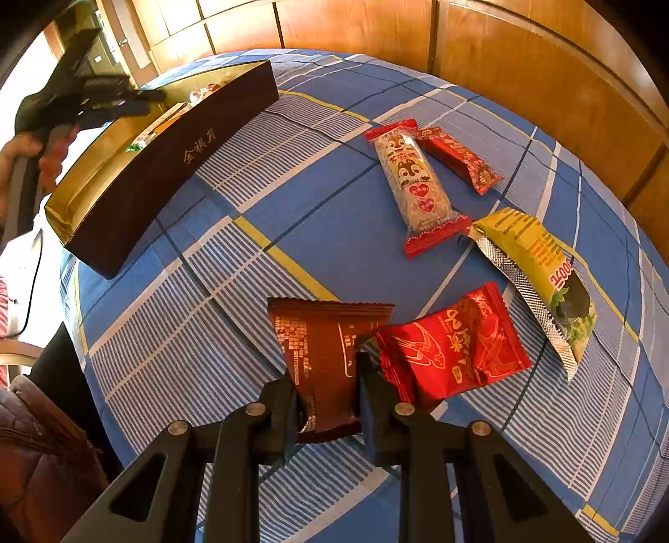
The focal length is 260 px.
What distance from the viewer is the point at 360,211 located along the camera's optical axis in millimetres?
164

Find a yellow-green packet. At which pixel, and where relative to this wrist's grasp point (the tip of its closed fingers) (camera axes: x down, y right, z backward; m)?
[540, 267], offset (-0.050, 0.120, 0.019)

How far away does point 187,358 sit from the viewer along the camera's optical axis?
13.0 cm

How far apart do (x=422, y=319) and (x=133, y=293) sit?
0.620 feet

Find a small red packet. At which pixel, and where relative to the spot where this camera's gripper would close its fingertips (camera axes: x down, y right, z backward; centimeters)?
(460, 161), offset (-13.9, 10.2, -3.5)

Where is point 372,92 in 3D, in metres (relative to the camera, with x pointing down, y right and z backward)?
(-0.235, 0.052, -0.234)

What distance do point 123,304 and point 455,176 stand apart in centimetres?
27.5

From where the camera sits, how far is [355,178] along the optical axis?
0.177 meters

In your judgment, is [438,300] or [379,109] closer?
[438,300]

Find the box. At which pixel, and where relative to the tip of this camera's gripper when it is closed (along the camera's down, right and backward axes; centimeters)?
(167, 167), offset (-13.9, -13.4, -3.4)

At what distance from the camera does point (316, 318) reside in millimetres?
102

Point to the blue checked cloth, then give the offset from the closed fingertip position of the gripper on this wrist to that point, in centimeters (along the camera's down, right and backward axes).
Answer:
[335,234], offset (-7.2, 0.3, -2.8)

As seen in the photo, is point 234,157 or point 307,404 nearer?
point 307,404

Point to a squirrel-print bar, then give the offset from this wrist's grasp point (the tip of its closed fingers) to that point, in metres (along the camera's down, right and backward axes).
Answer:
(414, 184), offset (-0.103, 0.051, -0.013)

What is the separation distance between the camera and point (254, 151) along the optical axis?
0.199m

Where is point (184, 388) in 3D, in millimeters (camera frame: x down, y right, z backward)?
(55, -82, -123)

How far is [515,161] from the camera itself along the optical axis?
182 millimetres

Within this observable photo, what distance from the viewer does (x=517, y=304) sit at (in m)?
0.131

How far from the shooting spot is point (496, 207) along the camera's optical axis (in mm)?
161

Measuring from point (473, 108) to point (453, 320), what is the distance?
0.968ft

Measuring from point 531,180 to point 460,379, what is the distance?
0.211 meters

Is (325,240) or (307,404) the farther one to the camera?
(325,240)

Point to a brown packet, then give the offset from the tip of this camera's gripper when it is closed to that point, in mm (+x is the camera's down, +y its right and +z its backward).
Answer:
(322,334), offset (-20, -4, 30)
